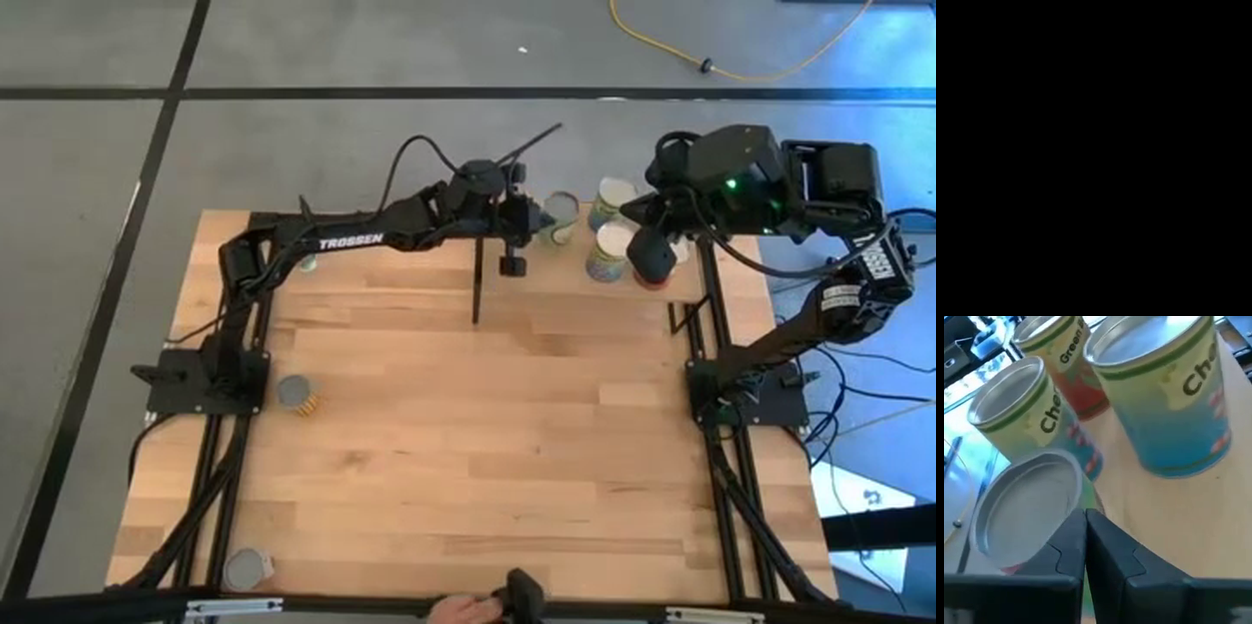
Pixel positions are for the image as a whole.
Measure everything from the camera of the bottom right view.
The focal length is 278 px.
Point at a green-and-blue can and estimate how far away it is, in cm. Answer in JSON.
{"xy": [1166, 394], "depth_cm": 14.4}
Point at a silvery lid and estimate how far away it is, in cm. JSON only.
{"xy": [1030, 499], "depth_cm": 14.9}
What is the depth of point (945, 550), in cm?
201.4
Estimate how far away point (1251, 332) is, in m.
0.414
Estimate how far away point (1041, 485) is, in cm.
15.1
